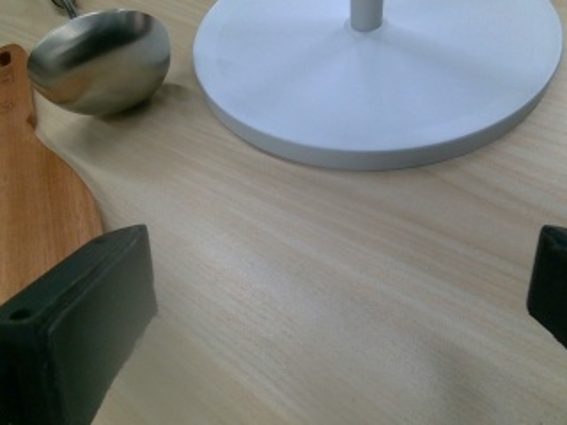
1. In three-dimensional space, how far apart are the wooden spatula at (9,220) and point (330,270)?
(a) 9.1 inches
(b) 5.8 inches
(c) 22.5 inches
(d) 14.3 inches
b
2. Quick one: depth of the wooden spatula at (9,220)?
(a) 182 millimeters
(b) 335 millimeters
a
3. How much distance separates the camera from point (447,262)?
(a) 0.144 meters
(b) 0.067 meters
a
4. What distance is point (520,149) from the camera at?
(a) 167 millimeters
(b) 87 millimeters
a
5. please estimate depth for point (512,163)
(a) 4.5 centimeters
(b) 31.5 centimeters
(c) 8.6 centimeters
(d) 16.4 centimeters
d
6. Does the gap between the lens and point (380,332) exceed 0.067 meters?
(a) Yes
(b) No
a
